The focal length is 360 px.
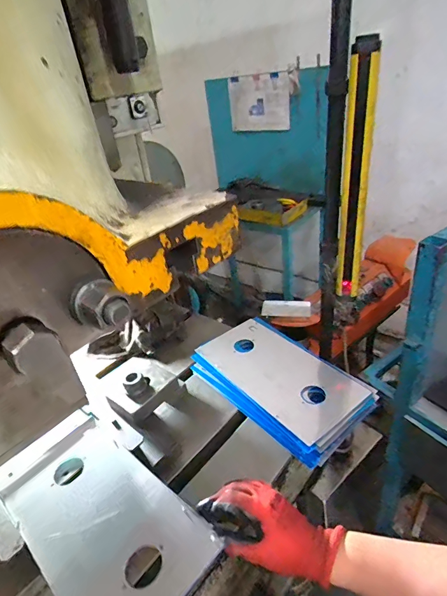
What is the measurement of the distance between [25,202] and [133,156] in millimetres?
856

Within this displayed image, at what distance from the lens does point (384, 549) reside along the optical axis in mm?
404

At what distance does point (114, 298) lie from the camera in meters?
0.256

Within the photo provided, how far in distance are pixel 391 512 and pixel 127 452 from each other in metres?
1.098

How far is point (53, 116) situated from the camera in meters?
0.271

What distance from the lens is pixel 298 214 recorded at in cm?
149.8

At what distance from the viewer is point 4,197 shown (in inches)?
8.47

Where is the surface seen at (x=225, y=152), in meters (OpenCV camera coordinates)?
(0.008, -0.715, 1.780)

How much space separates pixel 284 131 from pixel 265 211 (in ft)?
1.208

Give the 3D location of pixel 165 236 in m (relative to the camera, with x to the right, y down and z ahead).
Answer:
(-0.051, -0.054, 0.317)

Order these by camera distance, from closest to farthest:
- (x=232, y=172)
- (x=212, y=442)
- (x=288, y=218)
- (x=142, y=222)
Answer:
(x=142, y=222), (x=212, y=442), (x=288, y=218), (x=232, y=172)

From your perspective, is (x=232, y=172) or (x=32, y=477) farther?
(x=232, y=172)

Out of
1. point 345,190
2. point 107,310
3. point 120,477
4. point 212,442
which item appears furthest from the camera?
point 212,442

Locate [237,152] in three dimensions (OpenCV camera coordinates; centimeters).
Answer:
(6.6, -70.3, 174.8)

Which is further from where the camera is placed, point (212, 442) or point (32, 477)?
point (212, 442)

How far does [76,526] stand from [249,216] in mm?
1305

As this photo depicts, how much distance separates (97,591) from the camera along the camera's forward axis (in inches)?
14.55

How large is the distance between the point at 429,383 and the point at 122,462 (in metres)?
0.720

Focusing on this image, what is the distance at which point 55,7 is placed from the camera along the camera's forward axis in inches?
10.38

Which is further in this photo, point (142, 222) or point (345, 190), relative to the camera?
point (345, 190)

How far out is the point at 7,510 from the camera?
44.9 centimetres

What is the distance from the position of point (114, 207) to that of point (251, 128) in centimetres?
145.9

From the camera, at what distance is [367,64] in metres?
0.442
